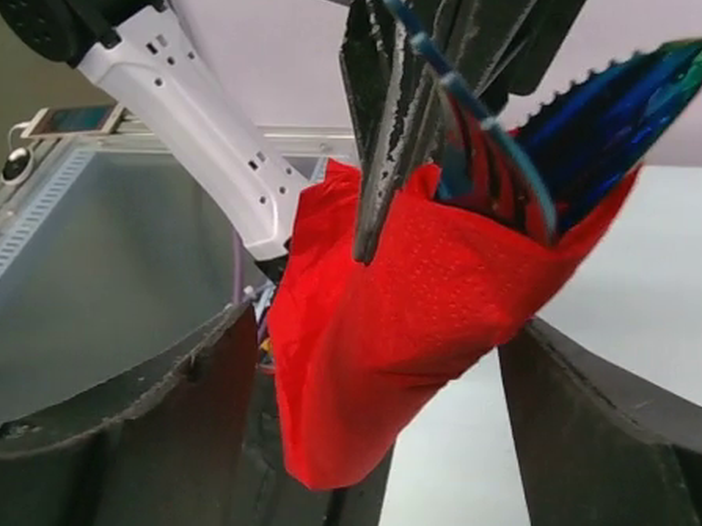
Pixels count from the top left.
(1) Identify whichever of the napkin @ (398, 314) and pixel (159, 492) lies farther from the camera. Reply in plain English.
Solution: Of the two, the napkin @ (398, 314) and pixel (159, 492), the farther is the napkin @ (398, 314).
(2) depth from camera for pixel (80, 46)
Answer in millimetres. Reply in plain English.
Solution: From the lens, pixel (80, 46) is about 407 mm away.
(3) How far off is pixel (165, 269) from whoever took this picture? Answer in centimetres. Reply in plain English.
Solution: From the lens, pixel (165, 269) is about 71.2 cm away.
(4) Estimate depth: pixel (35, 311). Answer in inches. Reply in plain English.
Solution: Pixel (35, 311) lies at roughly 27.7 in from the camera.
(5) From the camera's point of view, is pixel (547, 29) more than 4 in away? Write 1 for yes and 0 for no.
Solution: 1
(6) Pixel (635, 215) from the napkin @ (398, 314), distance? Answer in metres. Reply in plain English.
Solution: Measured in 3D, the distance from pixel (635, 215) to the napkin @ (398, 314) is 0.600 m.
